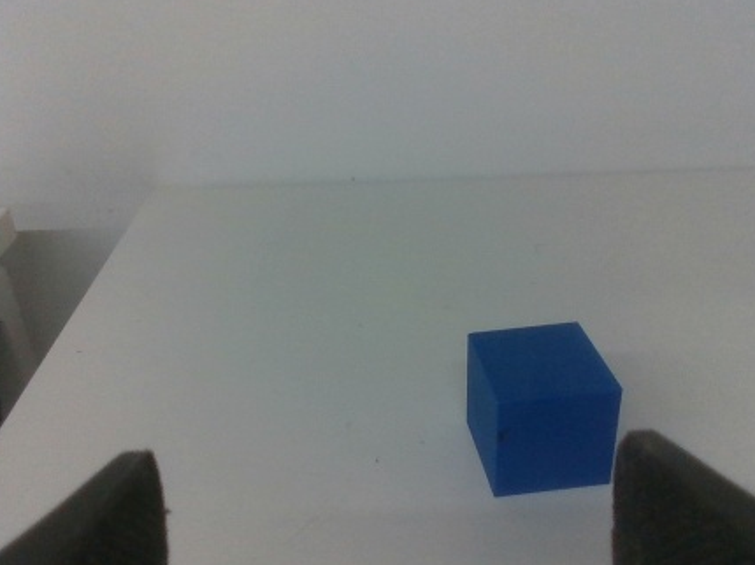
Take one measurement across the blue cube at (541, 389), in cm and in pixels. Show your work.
Real size ≈ 6.9 cm
Endpoints: (535, 326), (552, 488)
Size in pixels = sqrt((552 - 535)^2 + (488 - 326)^2) = 163 px
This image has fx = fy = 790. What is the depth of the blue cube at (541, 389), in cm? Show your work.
Depth = focal length * real size / size in pixels = 790 * 6.9 / 163 = 33.4 cm
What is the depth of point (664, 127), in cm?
61.6
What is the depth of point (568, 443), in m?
0.319
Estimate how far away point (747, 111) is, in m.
0.607
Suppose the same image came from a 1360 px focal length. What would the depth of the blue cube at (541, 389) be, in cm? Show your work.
Depth = focal length * real size / size in pixels = 1360 * 6.9 / 163 = 57.6 cm
